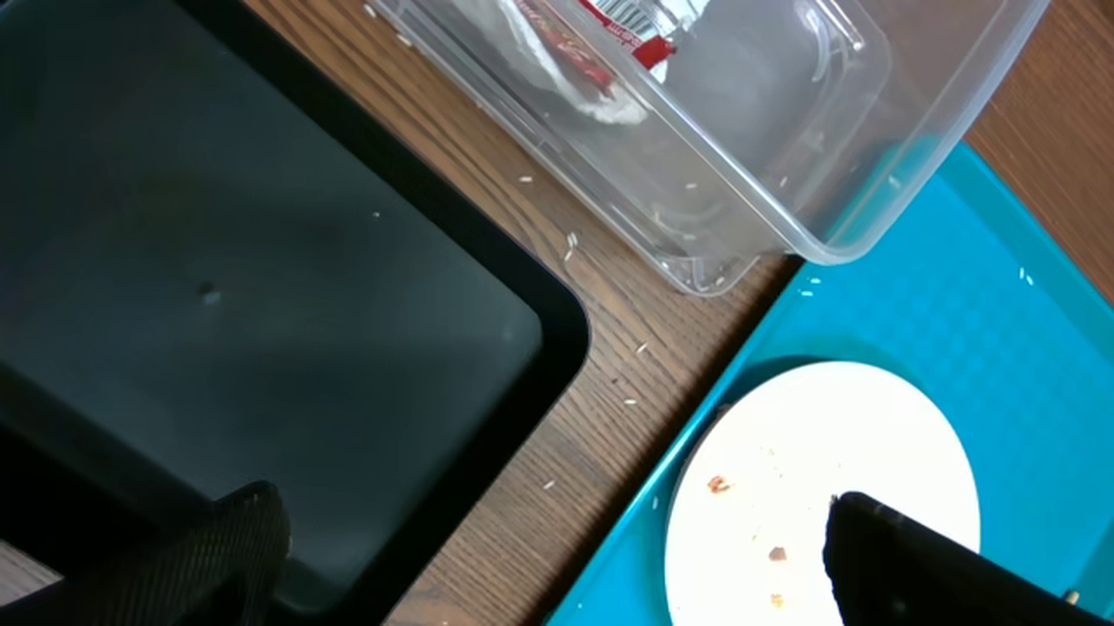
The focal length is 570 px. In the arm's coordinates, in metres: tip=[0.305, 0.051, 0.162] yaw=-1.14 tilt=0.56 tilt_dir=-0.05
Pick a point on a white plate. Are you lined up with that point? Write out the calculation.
White plate: at (838, 432)
Spot straight below the gripper: (453, 398)
Gap right in the image ≈ 0.202 m
Gap up in the image ≈ -0.020 m
Image right, in the arm's axes = (cos(yaw), sin(yaw)) = (cos(-1.14), sin(-1.14)) = (0.418, -0.909)
Image up, in the arm's axes = (-sin(yaw), cos(yaw)) = (0.909, 0.418)
Move = gap right × image right + gap up × image up = 0.202 × (0.418, -0.909) + (-0.020) × (0.909, 0.418) = (0.066, -0.192) m
Target = tip + move = (0.305, 0.051) + (0.066, -0.192) = (0.371, -0.141) m
Distance to move = √(0.066² + (-0.192)²) = 0.203 m
Lined up (within 0.02 m)? 0.203 ≥ 0.02, so no
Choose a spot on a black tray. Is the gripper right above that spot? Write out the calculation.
Black tray: at (284, 324)
Spot straight below the gripper: (453, 398)
Gap right in the image ≈ -0.071 m
Gap up in the image ≈ 0.033 m
Image right, in the arm's axes = (cos(yaw), sin(yaw)) = (cos(-1.14), sin(-1.14)) = (0.418, -0.909)
Image up, in the arm's axes = (-sin(yaw), cos(yaw)) = (0.909, 0.418)
Move = gap right × image right + gap up × image up = -0.071 × (0.418, -0.909) + 0.033 × (0.909, 0.418) = (0.000, 0.078) m
Target = tip + move = (0.305, 0.051) + (0.000, 0.078) = (0.305, 0.129) m
Distance to move = √(0.000² + 0.078²) = 0.078 m
Lined up (within 0.02 m)? 0.078 ≥ 0.02, so no
